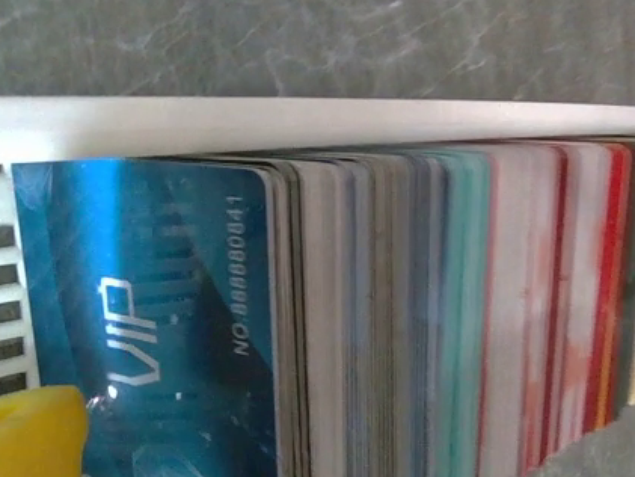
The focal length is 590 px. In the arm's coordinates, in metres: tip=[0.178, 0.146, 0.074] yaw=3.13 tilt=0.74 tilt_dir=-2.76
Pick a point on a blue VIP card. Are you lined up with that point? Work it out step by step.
Blue VIP card: at (147, 252)
Where the gripper would land if lowered straight down: (332, 385)
Error right in the image: about -0.024 m
Error up in the image: about 0.025 m
Image right, in the arm's axes = (cos(yaw), sin(yaw)) = (cos(3.13), sin(3.13)) = (-1.000, 0.012)
Image up, in the arm's axes = (-sin(yaw), cos(yaw)) = (-0.012, -1.000)
Move = error right * image right + error up * image up = -0.024 * (-1.000, 0.012) + 0.025 * (-0.012, -1.000) = (0.024, -0.025) m
New position = tip + move = (0.178, 0.146) + (0.024, -0.025) = (0.202, 0.121) m
Distance to move = sqrt(0.024^2 + (-0.025)^2) = 0.035 m
Lined up (within 0.02 m)? 0.035 >= 0.02, so no
